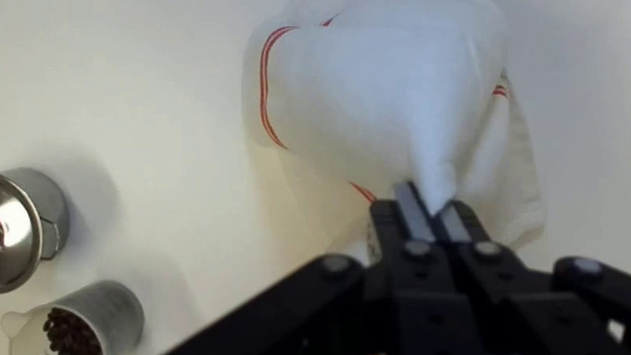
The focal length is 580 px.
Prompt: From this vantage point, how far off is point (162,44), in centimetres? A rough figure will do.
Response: 50 centimetres

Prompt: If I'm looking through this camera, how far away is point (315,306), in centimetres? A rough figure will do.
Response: 11 centimetres

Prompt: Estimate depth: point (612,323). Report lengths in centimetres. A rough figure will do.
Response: 11 centimetres

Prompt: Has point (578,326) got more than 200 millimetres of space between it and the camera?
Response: no

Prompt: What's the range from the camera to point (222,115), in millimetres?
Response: 502 millimetres

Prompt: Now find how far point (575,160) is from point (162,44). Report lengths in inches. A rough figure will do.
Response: 14 inches

